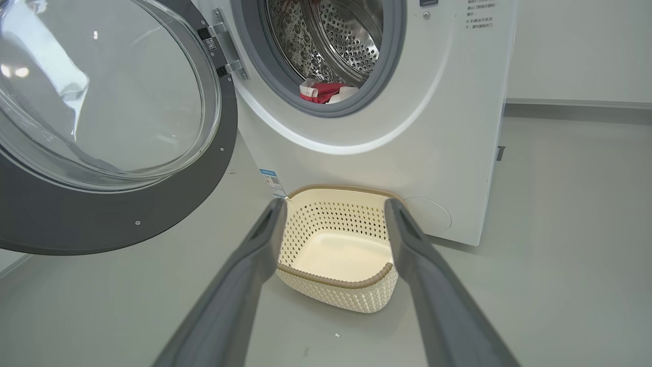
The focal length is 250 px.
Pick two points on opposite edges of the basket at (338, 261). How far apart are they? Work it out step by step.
Actual size ≈ 21.5 cm
Opposite edges: (332, 304), (349, 187)
Size in pixels = √((349 - 332)² + (304 - 187)²) = 118 px
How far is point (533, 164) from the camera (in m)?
0.581
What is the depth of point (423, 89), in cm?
32.7
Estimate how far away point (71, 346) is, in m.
0.517
